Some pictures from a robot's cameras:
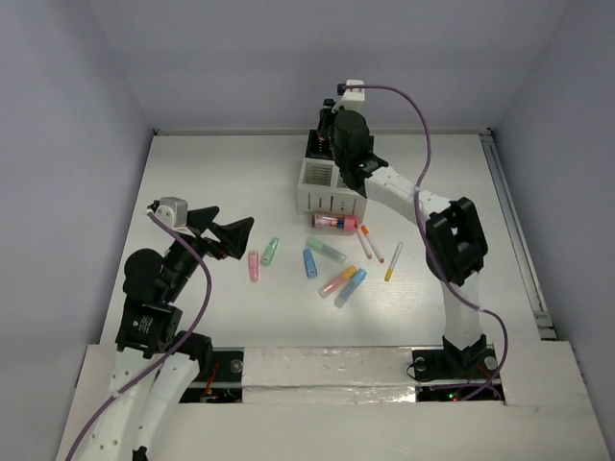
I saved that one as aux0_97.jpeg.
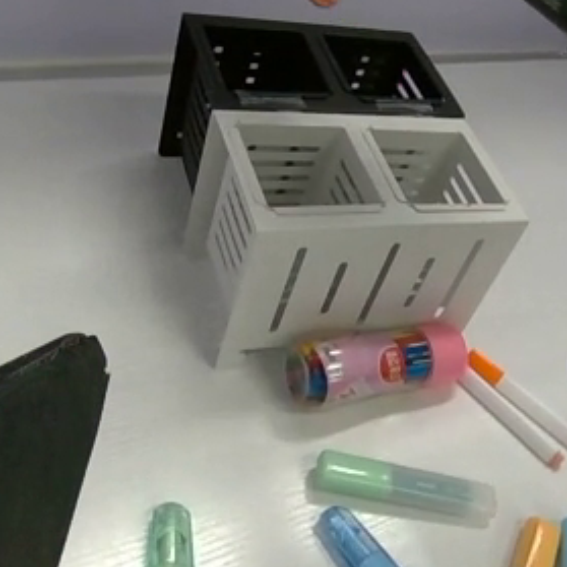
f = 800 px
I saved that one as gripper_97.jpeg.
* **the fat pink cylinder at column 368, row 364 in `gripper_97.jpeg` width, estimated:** 4 centimeters
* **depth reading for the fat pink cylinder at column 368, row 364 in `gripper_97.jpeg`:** 51 centimeters
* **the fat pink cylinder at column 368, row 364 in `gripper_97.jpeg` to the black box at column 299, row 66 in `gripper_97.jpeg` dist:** 23 centimeters
